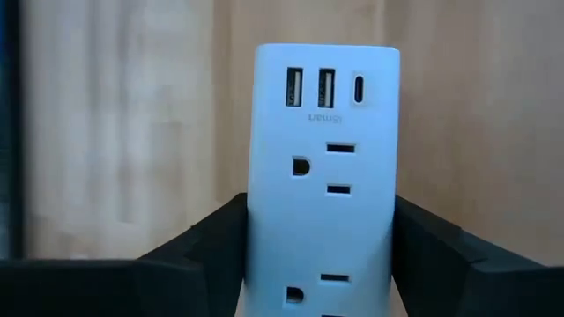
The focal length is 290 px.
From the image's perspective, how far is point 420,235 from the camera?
0.251 feet

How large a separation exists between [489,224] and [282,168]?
0.302 ft

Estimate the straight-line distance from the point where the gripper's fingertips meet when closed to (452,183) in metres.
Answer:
0.065

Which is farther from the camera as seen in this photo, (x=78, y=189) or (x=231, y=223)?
(x=78, y=189)

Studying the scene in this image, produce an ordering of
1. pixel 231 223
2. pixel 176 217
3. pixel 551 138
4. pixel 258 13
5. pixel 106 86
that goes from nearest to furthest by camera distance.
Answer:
pixel 231 223 → pixel 551 138 → pixel 258 13 → pixel 176 217 → pixel 106 86

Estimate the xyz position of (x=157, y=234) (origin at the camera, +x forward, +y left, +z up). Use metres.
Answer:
(0.220, 0.099, -0.057)

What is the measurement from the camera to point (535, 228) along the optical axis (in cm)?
10.9

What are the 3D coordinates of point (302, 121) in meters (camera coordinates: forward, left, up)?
(0.087, -0.005, 0.012)

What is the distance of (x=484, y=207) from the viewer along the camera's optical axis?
11.7cm

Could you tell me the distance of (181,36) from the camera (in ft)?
0.683

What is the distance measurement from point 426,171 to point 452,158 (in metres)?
0.012

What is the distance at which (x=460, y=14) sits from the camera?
12.2 cm

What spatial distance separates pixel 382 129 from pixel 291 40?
100 millimetres

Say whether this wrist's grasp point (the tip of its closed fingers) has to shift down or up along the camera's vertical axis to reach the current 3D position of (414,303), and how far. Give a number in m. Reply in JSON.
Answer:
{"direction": "down", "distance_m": 0.019}

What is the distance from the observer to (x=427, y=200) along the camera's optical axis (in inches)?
5.02

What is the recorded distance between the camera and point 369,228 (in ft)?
0.285

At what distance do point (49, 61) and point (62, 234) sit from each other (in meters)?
0.192

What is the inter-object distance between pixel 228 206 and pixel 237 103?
104 millimetres

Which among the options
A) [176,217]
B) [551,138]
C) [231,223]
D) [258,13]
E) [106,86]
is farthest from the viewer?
[106,86]

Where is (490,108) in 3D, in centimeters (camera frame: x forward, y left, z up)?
(11.6, -8.5, 2.2)

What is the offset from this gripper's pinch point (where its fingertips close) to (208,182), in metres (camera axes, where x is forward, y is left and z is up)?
(0.084, 0.062, 0.005)

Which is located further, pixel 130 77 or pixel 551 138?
pixel 130 77

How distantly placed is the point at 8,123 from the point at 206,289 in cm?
41.0

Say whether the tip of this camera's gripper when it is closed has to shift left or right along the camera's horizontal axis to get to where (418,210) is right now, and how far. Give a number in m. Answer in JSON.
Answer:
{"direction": "right", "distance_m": 0.031}

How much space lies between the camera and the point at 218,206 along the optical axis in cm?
18.9

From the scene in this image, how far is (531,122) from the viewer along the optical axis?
0.110m

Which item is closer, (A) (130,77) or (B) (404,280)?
(B) (404,280)
